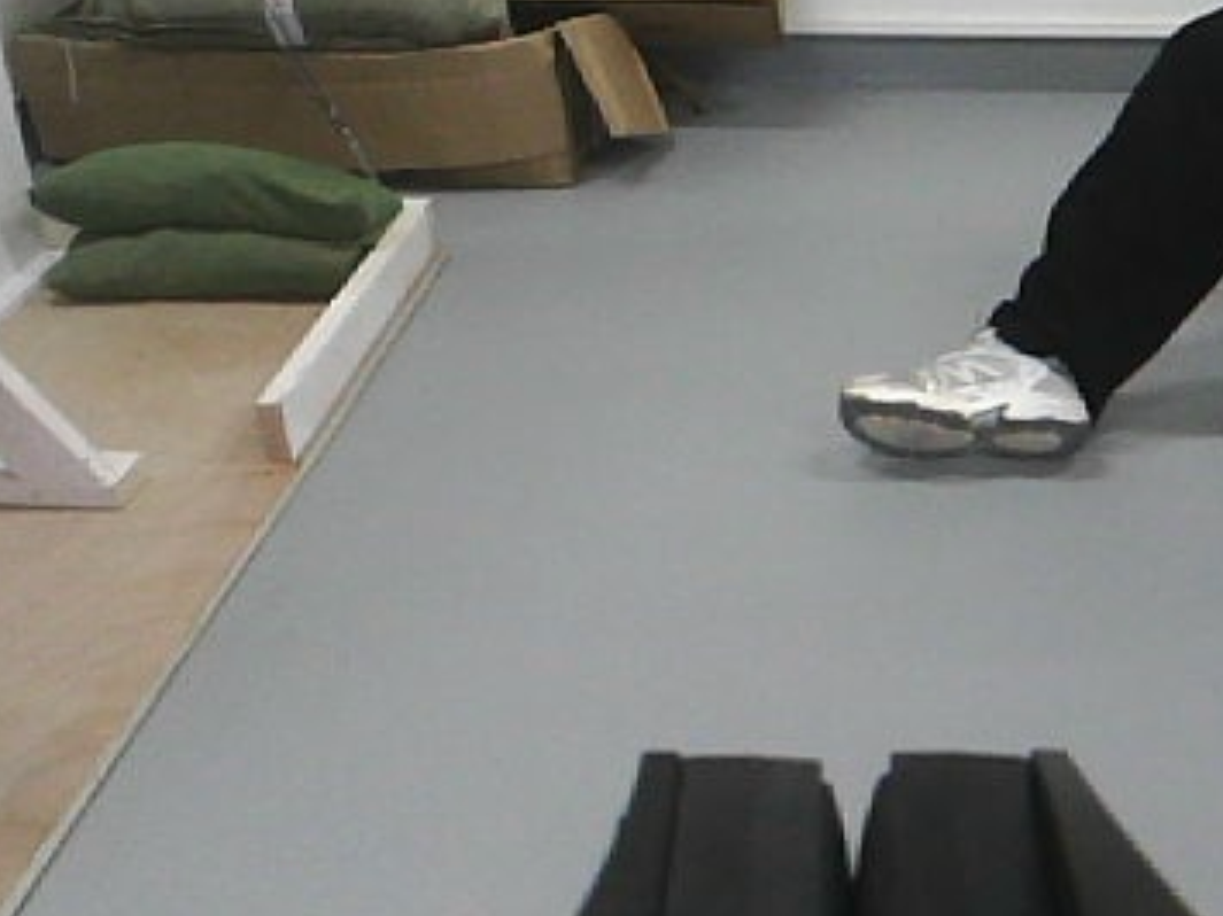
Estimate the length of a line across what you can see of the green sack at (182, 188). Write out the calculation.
Physical size ≈ 47.3 cm
Edge pixels: (36, 182), (397, 198)
Size in the image = sqrt((397 - 36)^2 + (198 - 182)^2) = 361 px
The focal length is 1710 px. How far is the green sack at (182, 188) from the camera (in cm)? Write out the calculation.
Depth = focal length * physical size / size in the image = 1710 * 47.3 / 361 = 224.1 cm
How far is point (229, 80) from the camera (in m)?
2.70
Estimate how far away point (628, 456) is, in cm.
202.0
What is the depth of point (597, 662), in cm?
166.1
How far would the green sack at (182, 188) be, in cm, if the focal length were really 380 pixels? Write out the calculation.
Depth = focal length * physical size / size in the image = 380 * 47.3 / 361 = 49.8 cm
